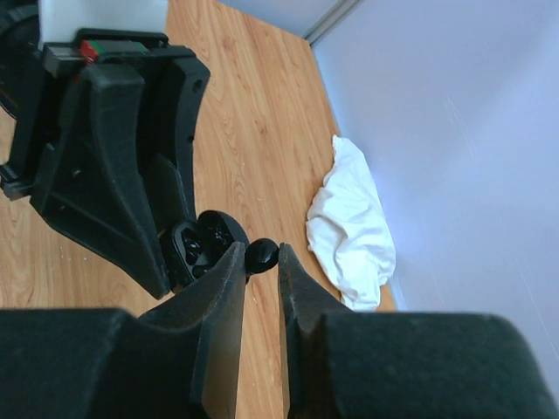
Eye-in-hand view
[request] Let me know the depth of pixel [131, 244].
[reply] 17.9 cm.
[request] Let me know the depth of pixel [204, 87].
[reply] 18.0 cm.
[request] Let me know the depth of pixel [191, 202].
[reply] 19.8 cm.
